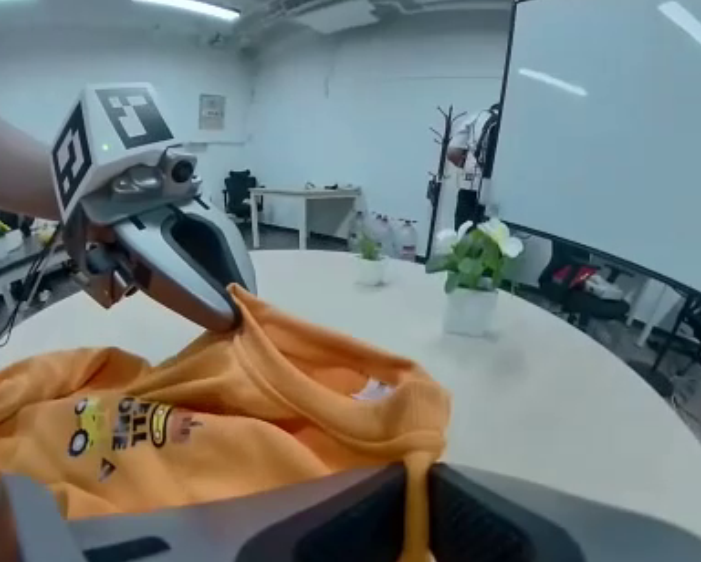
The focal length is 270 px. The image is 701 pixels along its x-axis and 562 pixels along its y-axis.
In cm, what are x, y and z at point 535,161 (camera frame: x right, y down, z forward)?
(58.8, -43.0, 77.3)

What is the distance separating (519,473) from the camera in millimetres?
146

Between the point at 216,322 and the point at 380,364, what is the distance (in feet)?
0.371

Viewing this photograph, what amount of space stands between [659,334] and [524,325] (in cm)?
279.3

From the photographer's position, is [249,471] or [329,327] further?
[329,327]

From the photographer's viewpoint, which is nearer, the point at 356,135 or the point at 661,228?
the point at 661,228

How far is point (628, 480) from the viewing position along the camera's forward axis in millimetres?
111

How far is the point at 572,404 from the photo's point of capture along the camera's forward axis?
20.5 cm

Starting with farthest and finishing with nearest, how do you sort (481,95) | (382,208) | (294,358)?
(382,208)
(481,95)
(294,358)

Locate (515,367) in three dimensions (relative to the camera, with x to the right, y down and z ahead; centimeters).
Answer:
(19.0, 9.8, 27.0)

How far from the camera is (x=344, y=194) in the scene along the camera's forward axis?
3463 millimetres

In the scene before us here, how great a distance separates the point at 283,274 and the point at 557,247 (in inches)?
69.32

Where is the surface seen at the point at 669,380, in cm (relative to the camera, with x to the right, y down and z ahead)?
(218.9, 60.6, 102.6)

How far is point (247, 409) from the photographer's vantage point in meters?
0.154

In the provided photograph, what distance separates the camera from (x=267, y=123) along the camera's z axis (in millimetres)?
4421

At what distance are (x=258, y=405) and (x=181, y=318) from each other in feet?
0.979

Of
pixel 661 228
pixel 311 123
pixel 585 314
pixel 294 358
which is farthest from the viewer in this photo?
pixel 311 123

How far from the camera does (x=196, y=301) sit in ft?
0.578

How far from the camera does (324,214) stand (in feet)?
13.248

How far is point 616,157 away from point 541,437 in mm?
827

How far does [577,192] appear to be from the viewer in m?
0.652

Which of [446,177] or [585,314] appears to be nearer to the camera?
[585,314]

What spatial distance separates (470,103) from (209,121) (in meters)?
3.916
